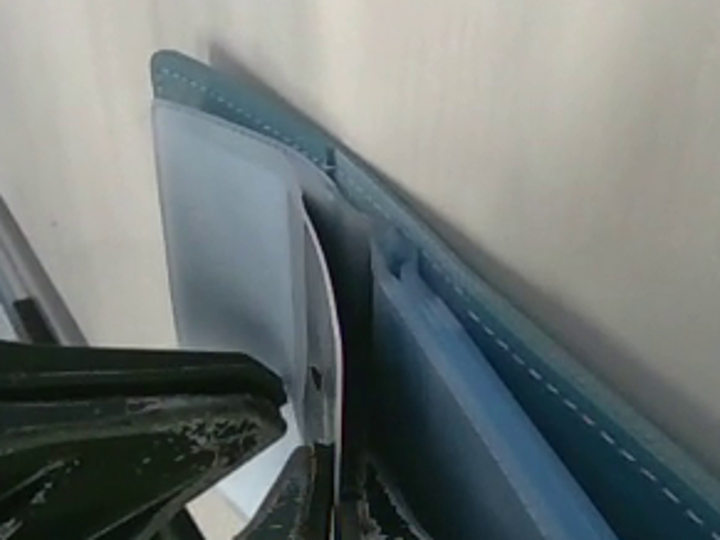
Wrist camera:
pixel (256, 300) observed depth: 0.178 m
lens-to-pixel (1, 419) distance: 0.162 m
pixel (92, 333) or pixel (399, 320) in front: Pixel (399, 320)
dist pixel (256, 300) to pixel (1, 419): 0.049 m
distance from pixel (468, 132) to pixel (399, 320): 0.025 m
pixel (498, 283) depth (from camera): 0.119 m
